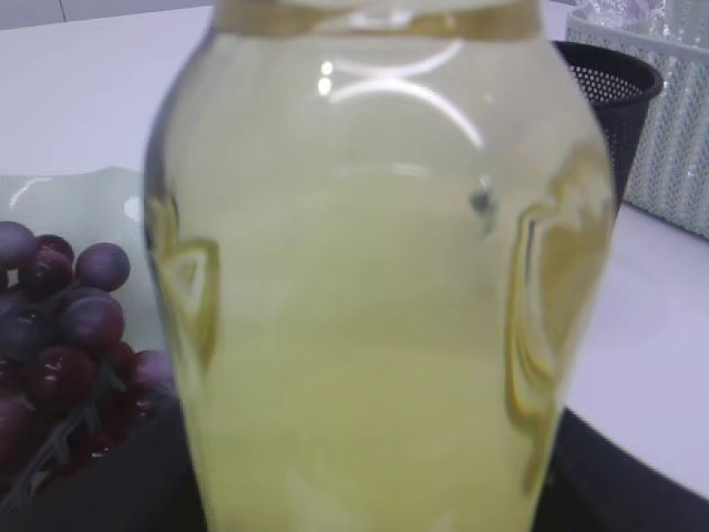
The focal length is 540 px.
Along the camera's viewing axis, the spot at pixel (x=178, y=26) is 703 mm out.
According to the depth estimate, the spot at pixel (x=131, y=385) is 166 mm from the camera.
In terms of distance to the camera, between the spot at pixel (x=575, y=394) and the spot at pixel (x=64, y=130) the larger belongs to the spot at pixel (x=64, y=130).
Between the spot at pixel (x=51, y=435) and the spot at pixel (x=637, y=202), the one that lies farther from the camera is the spot at pixel (x=637, y=202).
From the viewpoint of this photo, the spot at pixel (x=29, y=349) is 169 mm away.
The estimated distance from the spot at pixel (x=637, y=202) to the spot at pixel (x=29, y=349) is 296 mm.
